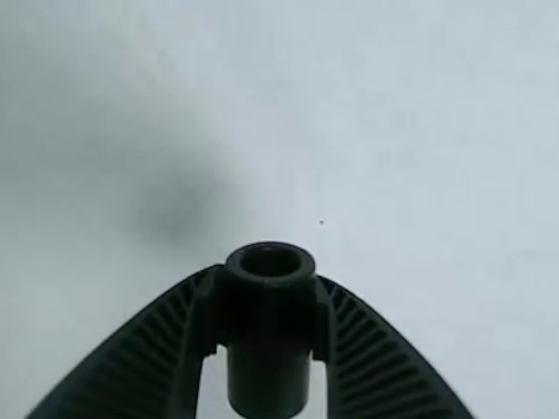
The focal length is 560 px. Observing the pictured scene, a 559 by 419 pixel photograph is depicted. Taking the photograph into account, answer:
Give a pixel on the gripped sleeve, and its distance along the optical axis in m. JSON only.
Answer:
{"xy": [270, 351], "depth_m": 0.124}

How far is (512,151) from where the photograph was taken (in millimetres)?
154

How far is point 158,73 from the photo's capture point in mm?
152

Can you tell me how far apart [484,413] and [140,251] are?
0.130 meters

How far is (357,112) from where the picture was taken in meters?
0.152

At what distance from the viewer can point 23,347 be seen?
0.642 ft

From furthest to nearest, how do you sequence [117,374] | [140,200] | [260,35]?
[140,200] > [260,35] > [117,374]

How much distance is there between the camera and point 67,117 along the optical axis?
0.521 feet

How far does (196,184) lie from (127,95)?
31 mm

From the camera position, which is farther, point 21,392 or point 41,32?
point 21,392

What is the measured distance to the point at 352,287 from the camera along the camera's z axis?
0.176m

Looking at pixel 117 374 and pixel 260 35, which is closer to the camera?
pixel 117 374

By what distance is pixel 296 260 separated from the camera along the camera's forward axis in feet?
0.436

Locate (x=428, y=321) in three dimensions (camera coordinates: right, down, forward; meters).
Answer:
(0.048, 0.036, 0.180)

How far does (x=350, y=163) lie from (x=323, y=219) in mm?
19

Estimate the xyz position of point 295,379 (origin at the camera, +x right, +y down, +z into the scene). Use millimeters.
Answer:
(4, 39, 130)

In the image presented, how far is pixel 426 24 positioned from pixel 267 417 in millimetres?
104

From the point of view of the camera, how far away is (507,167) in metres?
0.156
